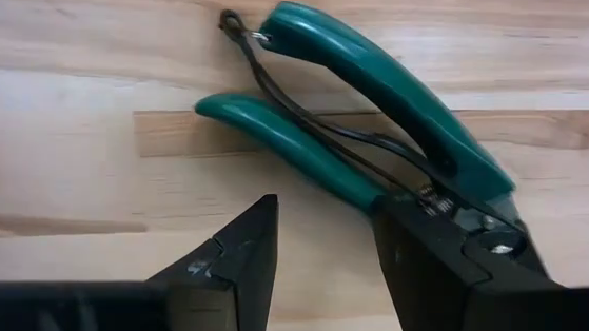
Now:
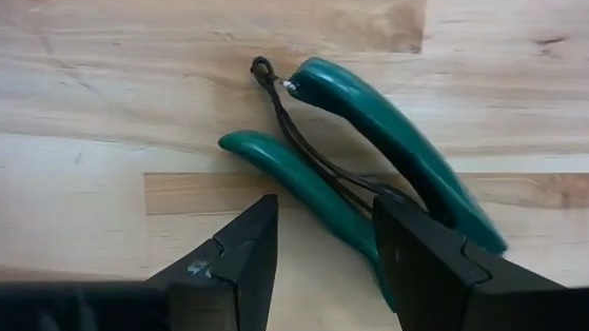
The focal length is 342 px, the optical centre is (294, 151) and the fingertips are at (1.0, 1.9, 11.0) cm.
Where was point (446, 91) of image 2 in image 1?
[459, 17]
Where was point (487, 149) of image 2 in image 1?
[503, 83]
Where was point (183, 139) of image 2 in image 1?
[174, 73]
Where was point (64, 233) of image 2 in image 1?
[53, 178]
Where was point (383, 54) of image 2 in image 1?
out of view
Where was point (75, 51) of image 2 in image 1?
out of view
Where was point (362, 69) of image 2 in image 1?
out of view
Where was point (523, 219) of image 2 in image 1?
[538, 160]
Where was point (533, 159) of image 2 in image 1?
[552, 95]
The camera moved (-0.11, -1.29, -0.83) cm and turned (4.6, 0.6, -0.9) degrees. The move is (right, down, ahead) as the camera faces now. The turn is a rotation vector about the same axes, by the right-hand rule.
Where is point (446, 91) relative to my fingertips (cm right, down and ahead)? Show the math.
Same point in image 1: (459, 17)
Lens distortion: small
Corrected for the turn = (459, 17) rotated by (-4.6, -0.6, 0.9) degrees = (452, 51)
Parallax in y = 51 - 91 = -40 px
Pixels from centre = 51 - 151 = -100 px
Depth = (focal length × move down - pixels from centre × move ahead) / parallax = (342 × (-1.29) - (-100) × (-0.83)) / (-40) = (-441.18 - 83) / (-40) = -524.18 / (-40) = 13.1 cm
Right of the camera = (x - centre x) × depth / focal length = (446 - 294) × 13.1 / 342 = 5.8 cm
Down from the camera = (y - centre y) × depth / focal length = (91 - 151) × 13.1 / 342 = -2.3 cm
Offset = (right, down, depth) - fingertips = (5.8, -2.3, 13.1) - (1.0, 1.9, 11.0) = (4.8, -4.2, 2.1) cm
Would closing now pinch that exact spot? no
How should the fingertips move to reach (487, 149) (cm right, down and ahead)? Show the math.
Same point in image 1: (503, 83)
Lens distortion: small
Corrected for the turn = (503, 83) rotated by (-4.6, -0.6, 0.9) degrees = (496, 115)
Parallax in y = 115 - 149 = -34 px
Pixels from centre = 115 - 151 = -36 px
Depth = (focal length × move down - pixels from centre × move ahead) / parallax = (342 × (-1.29) - (-36) × (-0.83)) / (-34) = (-441.18 - 29.88) / (-34) = -471.06 / (-34) = 13.9 cm
Right of the camera = (x - centre x) × depth / focal length = (487 - 294) × 13.9 / 342 = 7.8 cm
Down from the camera = (y - centre y) × depth / focal length = (149 - 151) × 13.9 / 342 = -0.1 cm
Offset = (right, down, depth) - fingertips = (7.8, -0.1, 13.9) - (1.0, 1.9, 11.0) = (6.8, -2.0, 2.9) cm
Would closing now pinch that exact spot? no
